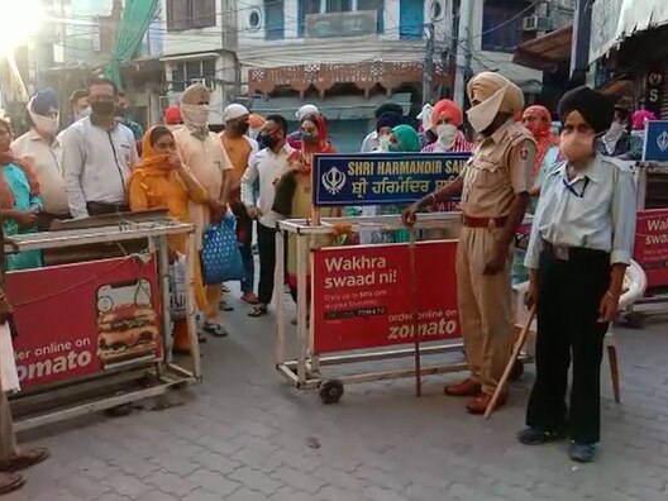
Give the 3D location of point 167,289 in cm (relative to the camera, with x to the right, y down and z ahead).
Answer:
(-105, 24, 426)

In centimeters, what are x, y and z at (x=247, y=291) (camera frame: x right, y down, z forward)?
(-86, 41, 675)

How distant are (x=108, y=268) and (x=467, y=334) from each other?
2.19 m

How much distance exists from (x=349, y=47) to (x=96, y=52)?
53.5 ft

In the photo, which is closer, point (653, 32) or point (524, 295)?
point (524, 295)

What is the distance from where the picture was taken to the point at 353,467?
3.42 meters

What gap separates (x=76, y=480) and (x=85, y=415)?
0.78m

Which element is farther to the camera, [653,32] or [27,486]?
[653,32]

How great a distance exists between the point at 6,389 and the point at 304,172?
328 cm

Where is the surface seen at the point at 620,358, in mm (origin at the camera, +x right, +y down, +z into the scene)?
(2078, 786, 5114)

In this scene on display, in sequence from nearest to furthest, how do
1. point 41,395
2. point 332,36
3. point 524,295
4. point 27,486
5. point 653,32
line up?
point 27,486, point 41,395, point 524,295, point 653,32, point 332,36

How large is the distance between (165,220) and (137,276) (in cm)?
43

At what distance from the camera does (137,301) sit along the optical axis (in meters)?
4.04

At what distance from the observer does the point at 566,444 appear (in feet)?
12.1

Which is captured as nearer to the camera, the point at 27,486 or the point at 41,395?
the point at 27,486

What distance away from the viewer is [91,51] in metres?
34.0

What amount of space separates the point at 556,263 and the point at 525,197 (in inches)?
18.6

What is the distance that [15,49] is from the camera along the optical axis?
28.4m

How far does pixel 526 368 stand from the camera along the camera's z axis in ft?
16.1

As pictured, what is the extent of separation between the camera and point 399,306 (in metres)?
4.37

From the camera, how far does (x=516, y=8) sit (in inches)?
1005

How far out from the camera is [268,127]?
5913 mm

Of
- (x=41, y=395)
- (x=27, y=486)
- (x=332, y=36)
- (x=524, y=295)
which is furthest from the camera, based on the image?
(x=332, y=36)
